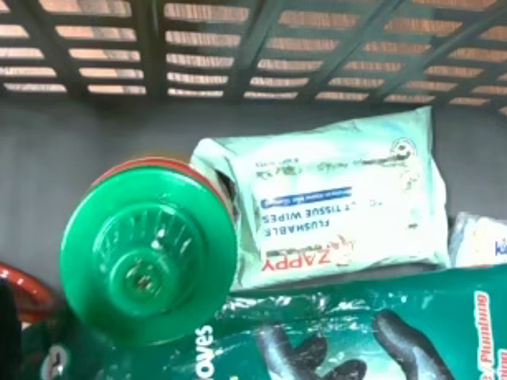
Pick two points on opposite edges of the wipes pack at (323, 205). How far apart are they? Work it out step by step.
True size ~ 6.9 cm
Opposite edges: (312, 128), (333, 274)
Size in the image = sqrt((333 - 312)**2 + (274 - 128)**2) = 148 px
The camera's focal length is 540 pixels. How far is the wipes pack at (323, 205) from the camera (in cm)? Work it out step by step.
Distance = focal length * true size / size in the image = 540 * 6.9 / 148 = 25.2 cm
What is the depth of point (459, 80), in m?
0.235
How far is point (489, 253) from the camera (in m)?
0.261
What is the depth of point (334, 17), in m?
0.169
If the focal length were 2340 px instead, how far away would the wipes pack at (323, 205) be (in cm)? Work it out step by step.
Distance = focal length * true size / size in the image = 2340 * 6.9 / 148 = 109.1 cm
